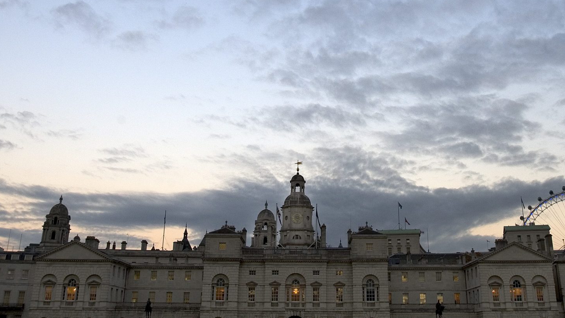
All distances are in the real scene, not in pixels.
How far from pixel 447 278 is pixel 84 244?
48.7 m

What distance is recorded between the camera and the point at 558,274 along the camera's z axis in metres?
68.1

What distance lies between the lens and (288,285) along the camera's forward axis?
66963 mm

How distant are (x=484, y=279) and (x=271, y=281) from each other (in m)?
27.3

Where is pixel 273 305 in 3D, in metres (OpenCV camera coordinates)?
(-1.03, 18.61, 66.08)

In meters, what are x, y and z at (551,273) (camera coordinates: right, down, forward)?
(34.63, 14.83, 65.23)

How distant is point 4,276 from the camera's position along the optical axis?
7425 centimetres

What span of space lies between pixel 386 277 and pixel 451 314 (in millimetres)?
9877

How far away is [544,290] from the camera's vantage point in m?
64.9

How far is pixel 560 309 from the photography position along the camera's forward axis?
6652 cm

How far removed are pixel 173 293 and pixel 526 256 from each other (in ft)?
154

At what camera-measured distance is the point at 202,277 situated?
6922 cm

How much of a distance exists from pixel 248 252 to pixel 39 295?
88.3 ft

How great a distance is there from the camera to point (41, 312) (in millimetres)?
67931

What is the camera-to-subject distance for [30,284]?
73570mm

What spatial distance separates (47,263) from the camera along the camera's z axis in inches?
2741

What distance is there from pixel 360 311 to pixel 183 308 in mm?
22474

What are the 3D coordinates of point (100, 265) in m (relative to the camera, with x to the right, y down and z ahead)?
(-23.37, 13.86, 68.97)
